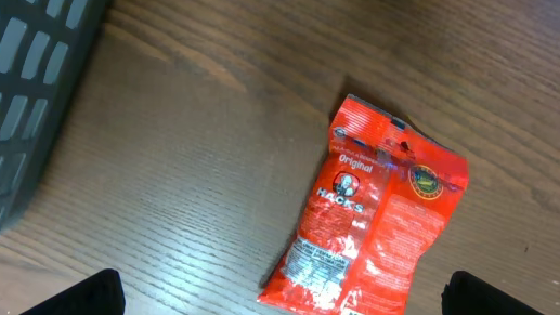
Relative to the camera, pixel [94, 125] sits at a depth of 267 mm.
Judging by eye, pixel [89, 250] is 270 mm from the camera.
From the lens, pixel [334, 271] is about 244 mm away.
